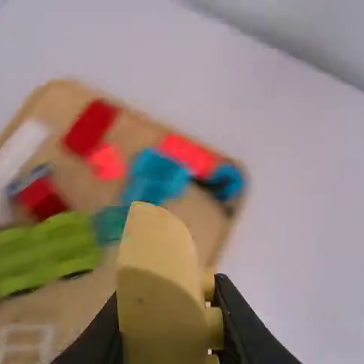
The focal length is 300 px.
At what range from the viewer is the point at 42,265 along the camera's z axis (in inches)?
10.15

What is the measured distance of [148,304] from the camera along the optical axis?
0.06m

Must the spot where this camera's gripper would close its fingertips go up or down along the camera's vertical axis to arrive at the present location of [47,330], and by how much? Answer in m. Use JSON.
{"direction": "down", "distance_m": 0.100}

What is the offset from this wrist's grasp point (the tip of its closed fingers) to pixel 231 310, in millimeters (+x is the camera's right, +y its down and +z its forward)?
(14, -5, -25)

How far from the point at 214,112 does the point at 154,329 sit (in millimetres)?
321

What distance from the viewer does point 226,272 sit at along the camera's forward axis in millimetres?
301

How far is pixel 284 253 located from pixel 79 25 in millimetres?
375

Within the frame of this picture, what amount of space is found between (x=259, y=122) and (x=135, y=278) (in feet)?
1.09

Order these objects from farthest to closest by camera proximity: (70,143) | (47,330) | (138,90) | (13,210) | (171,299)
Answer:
(138,90) → (70,143) → (13,210) → (47,330) → (171,299)

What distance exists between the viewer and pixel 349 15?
364mm

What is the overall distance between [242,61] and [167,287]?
38.3cm

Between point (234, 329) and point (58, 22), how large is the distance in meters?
0.43

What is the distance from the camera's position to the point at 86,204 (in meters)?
0.30

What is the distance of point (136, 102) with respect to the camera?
1.152 feet

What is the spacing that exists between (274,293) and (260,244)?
0.05 meters

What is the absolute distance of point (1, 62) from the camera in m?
0.35

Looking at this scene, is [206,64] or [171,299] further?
[206,64]

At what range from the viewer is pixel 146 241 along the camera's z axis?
0.213 feet

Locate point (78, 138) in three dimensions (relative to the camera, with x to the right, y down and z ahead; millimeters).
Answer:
(-115, -48, 325)

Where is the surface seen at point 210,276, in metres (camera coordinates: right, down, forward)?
(0.008, 0.027, 0.085)

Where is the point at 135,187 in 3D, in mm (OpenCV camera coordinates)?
(-48, 6, 309)

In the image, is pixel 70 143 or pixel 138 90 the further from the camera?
pixel 138 90

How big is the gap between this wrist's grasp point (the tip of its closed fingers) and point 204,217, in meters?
0.22

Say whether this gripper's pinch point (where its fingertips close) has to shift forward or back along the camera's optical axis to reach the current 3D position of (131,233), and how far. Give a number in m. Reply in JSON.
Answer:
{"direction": "back", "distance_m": 0.026}

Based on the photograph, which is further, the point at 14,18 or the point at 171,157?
the point at 14,18

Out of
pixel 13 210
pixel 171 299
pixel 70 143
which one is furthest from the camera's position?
pixel 70 143

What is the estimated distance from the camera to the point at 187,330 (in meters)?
0.06
